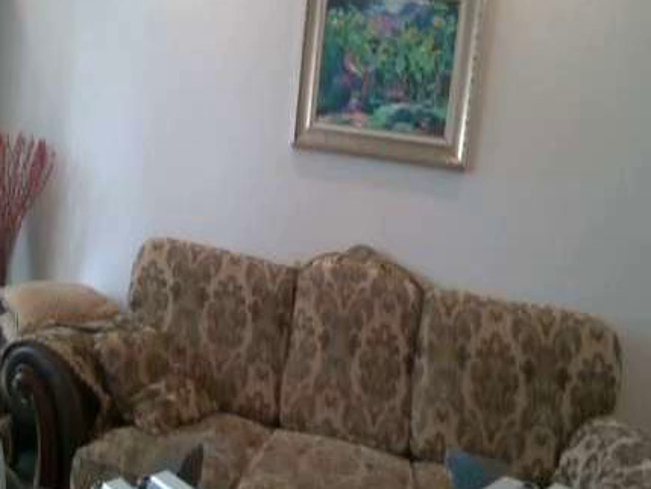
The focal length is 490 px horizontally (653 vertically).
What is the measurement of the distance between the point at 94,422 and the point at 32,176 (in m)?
1.376

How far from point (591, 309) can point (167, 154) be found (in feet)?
6.745

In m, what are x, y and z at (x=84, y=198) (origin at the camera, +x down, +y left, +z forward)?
(-0.184, 1.273, 2.544)

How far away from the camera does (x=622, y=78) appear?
7.382ft

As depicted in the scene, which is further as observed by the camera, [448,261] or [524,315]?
[448,261]

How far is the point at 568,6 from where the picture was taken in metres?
2.284

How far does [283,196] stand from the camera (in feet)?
7.930

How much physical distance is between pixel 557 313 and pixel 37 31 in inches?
107.80

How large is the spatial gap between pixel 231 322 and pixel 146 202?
2.550ft

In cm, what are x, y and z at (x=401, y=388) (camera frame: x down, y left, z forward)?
(43.6, -30.5, 199.8)

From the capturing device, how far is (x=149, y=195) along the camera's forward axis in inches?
98.42

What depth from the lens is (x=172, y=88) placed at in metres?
2.499

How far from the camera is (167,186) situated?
2.490m

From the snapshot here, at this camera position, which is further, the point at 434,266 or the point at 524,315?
the point at 434,266

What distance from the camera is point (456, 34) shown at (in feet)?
7.610

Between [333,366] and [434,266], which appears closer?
[333,366]

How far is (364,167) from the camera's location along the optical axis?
2377mm

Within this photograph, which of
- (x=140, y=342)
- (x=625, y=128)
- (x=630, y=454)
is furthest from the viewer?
(x=625, y=128)

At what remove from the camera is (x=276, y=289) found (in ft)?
6.946

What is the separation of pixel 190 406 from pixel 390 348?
817 millimetres

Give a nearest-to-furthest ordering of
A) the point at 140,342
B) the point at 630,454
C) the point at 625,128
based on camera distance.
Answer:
the point at 630,454, the point at 140,342, the point at 625,128

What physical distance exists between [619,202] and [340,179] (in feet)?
3.989

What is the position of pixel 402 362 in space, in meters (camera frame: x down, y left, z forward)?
(0.361, -0.313, 2.019)
